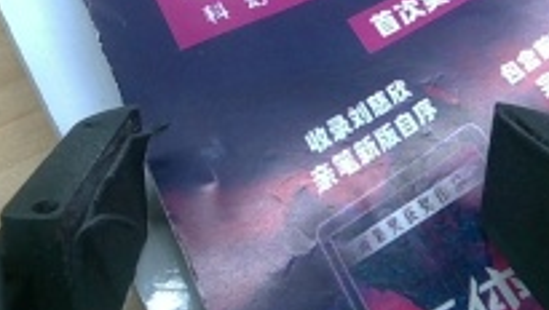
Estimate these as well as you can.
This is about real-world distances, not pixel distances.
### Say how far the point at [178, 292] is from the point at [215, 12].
~5.8 cm

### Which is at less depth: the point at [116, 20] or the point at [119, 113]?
The point at [119, 113]

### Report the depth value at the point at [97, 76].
~11.5 cm

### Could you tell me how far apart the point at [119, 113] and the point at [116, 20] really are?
~3.0 cm

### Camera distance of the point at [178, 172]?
~10.4 cm

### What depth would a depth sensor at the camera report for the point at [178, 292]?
~11.5 cm

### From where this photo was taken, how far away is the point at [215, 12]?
~12.0 cm

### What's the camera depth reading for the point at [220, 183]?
~10.5 cm

